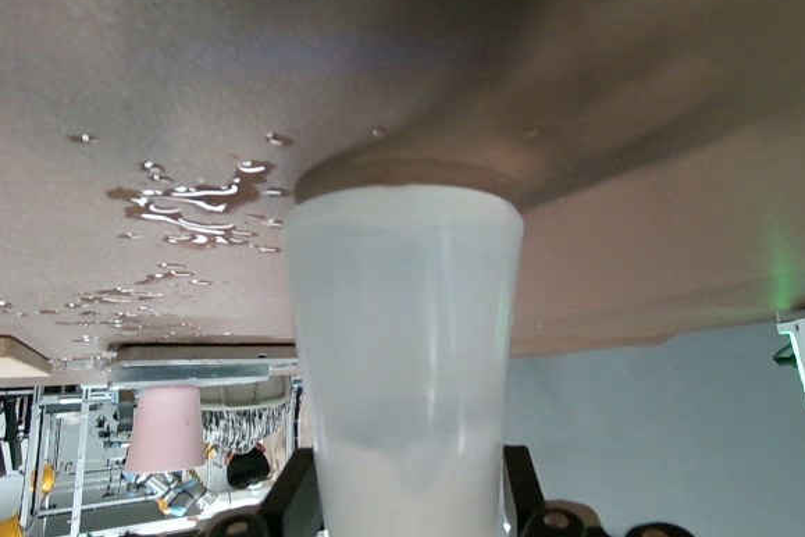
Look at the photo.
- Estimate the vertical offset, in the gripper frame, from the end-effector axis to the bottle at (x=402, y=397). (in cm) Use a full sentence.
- The gripper's vertical error to the bottle at (x=402, y=397), expressed in its own frame, is 3.5 centimetres up.
